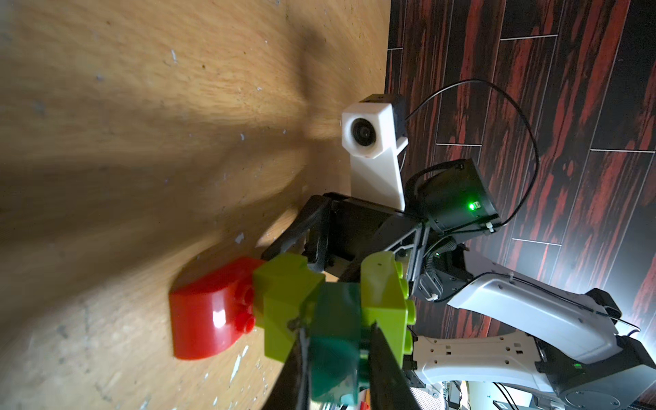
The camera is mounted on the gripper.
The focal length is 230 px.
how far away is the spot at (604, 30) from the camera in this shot That's 48.8 centimeters.
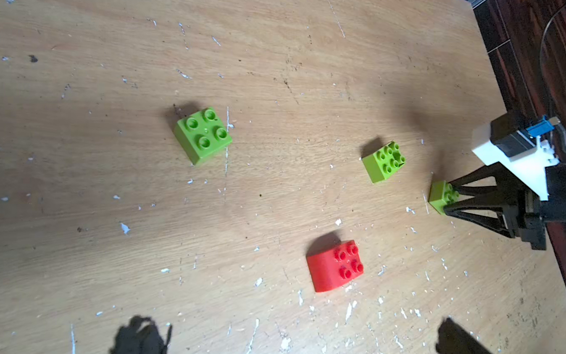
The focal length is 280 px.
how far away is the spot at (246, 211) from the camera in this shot That's 24.9 centimeters.
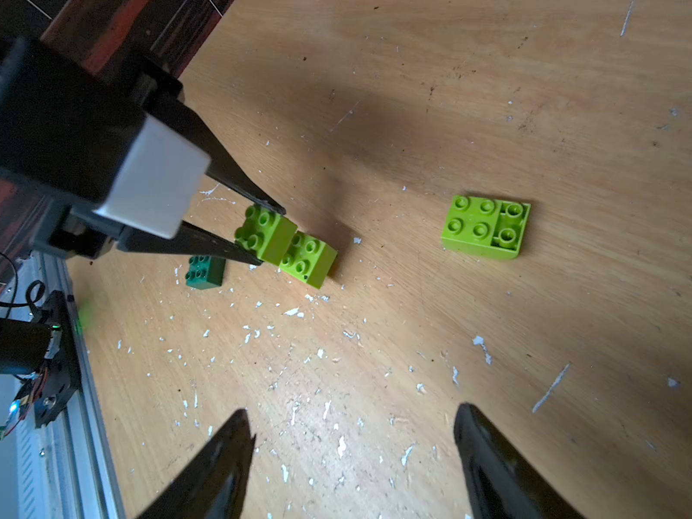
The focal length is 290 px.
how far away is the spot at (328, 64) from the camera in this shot That's 35.5 centimeters.
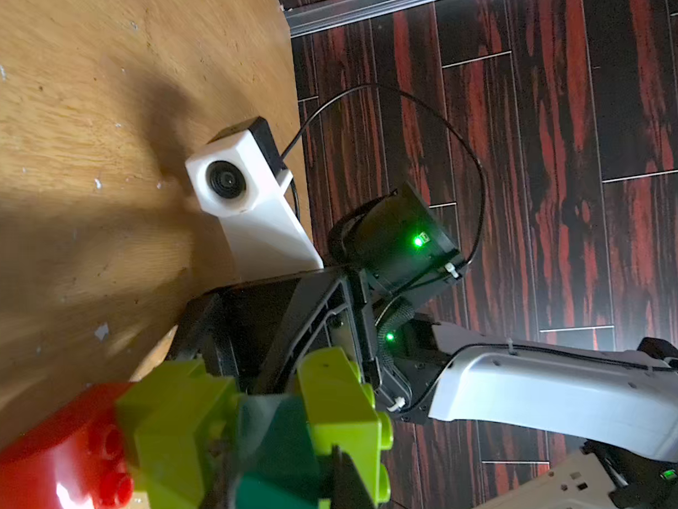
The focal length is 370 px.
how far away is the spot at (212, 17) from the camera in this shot That's 29.8 centimeters.
